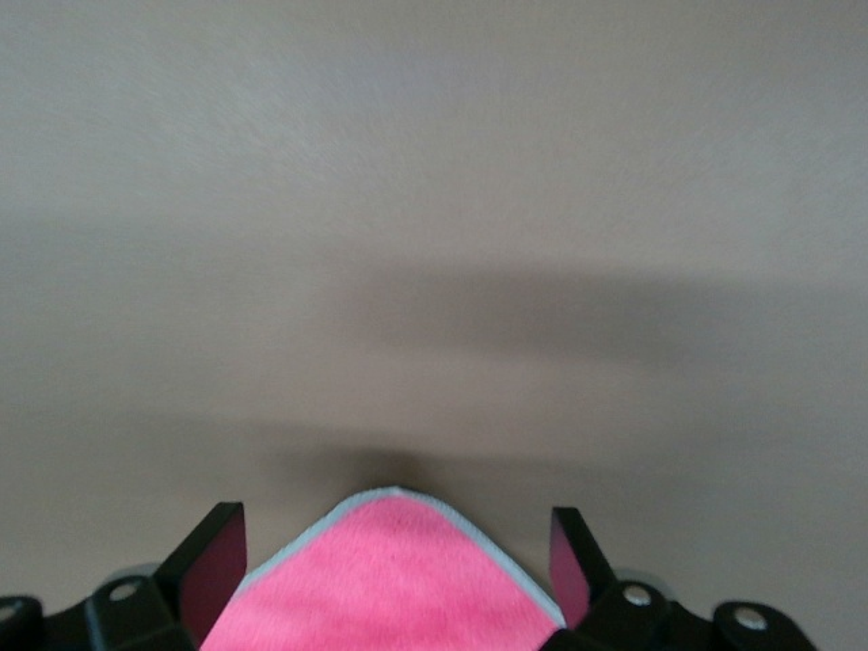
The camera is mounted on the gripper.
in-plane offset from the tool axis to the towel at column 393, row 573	Left by 7 mm / down by 49 mm.
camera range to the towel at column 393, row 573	218 mm.
